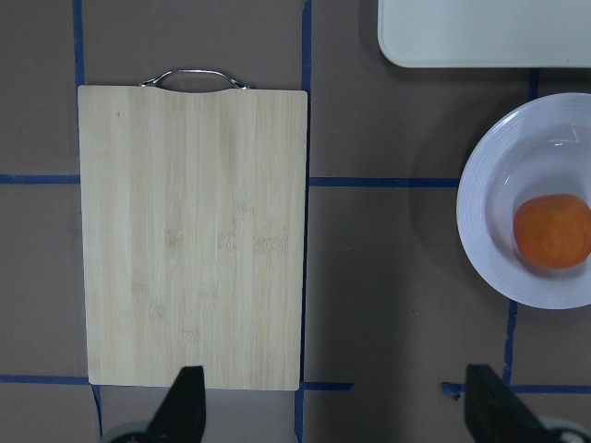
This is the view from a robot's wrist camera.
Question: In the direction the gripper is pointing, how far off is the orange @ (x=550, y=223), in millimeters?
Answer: 260 mm

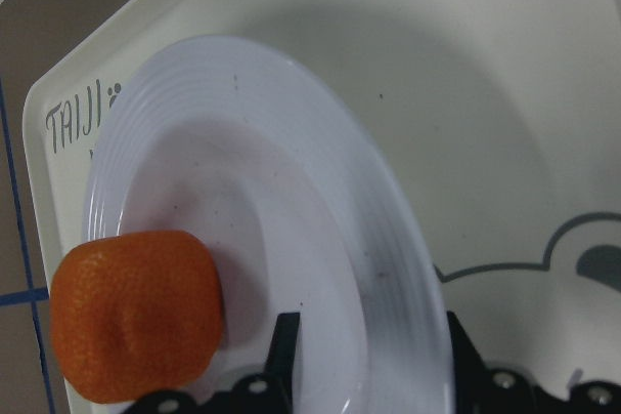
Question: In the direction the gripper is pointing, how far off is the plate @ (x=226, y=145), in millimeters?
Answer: 21 mm

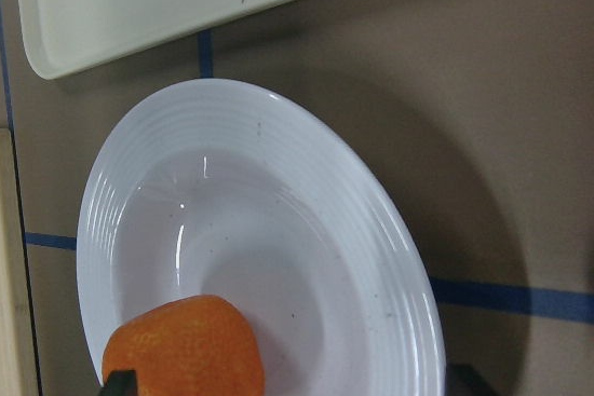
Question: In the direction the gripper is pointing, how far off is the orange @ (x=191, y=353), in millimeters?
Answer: 51 mm

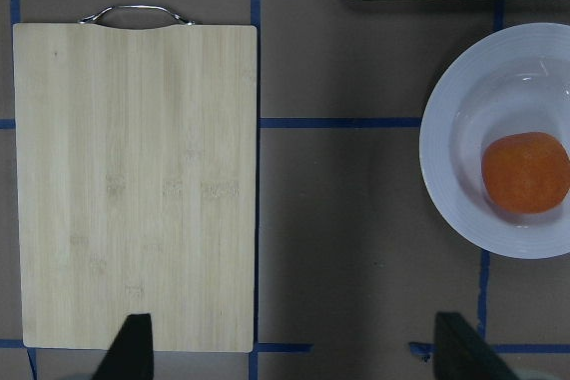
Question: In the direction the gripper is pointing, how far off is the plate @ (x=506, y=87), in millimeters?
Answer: 307 mm

